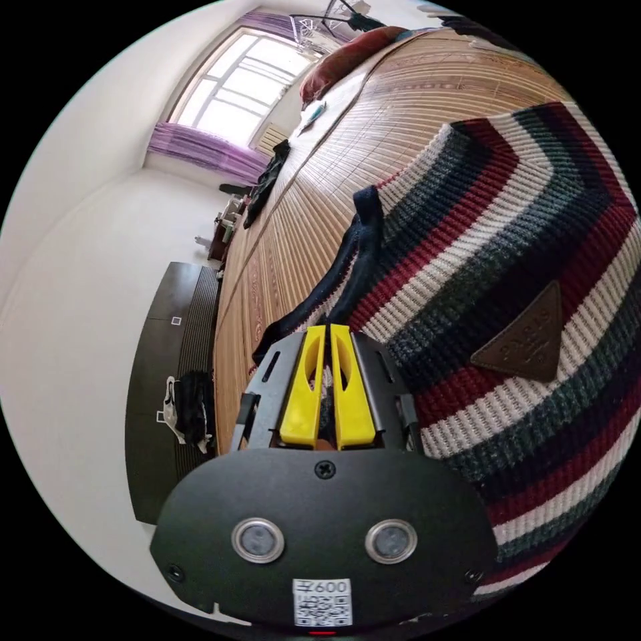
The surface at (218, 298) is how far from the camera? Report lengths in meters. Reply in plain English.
The surface at (218, 298) is at a depth of 1.710 meters.
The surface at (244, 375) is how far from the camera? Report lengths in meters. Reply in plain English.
The surface at (244, 375) is at a depth of 0.468 meters.
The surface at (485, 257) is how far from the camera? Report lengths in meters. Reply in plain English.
The surface at (485, 257) is at a depth of 0.088 meters.
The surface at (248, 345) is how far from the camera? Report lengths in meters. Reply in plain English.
The surface at (248, 345) is at a depth of 0.467 meters.
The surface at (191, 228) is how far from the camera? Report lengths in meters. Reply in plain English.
The surface at (191, 228) is at a depth of 2.078 meters.
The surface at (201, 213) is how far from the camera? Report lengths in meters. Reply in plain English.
The surface at (201, 213) is at a depth of 2.322 meters.
